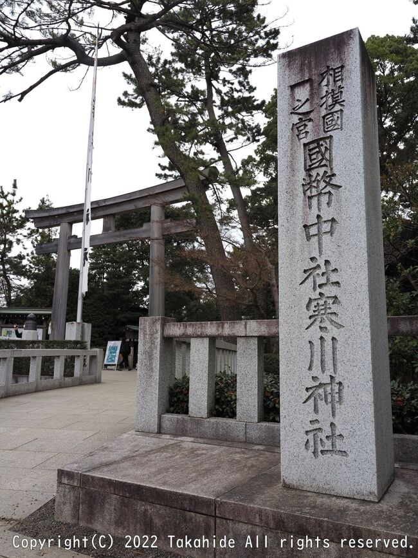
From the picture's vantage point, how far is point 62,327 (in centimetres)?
1530

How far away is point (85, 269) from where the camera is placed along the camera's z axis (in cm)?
1285

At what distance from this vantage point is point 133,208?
14.7 m

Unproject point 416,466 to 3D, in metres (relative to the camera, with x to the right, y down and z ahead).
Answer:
(1.51, 1.37, 2.98)

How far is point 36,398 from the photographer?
723 centimetres

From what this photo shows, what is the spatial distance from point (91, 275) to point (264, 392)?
24265 millimetres

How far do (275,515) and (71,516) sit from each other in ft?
4.80

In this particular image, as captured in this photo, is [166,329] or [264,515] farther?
[166,329]

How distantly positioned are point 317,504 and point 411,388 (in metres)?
1.94

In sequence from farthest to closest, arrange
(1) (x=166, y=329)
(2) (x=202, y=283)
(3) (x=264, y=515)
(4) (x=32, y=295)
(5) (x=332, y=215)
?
1. (4) (x=32, y=295)
2. (2) (x=202, y=283)
3. (1) (x=166, y=329)
4. (5) (x=332, y=215)
5. (3) (x=264, y=515)

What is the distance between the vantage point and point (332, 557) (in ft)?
6.57

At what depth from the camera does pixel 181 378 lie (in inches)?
199

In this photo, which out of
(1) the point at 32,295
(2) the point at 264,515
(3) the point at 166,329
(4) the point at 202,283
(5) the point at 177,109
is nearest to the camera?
(2) the point at 264,515

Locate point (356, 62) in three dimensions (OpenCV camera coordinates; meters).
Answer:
(1.00, -1.46, 2.76)

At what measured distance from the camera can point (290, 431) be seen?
265 centimetres

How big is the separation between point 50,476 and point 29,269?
26639mm

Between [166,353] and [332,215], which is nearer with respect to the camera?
[332,215]

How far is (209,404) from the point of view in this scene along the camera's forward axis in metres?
3.89

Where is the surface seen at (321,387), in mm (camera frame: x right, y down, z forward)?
(715, 688, 2588)

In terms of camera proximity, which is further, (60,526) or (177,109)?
(177,109)

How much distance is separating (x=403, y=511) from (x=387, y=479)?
415 millimetres

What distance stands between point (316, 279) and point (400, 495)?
1371 millimetres

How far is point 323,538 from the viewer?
6.70 ft
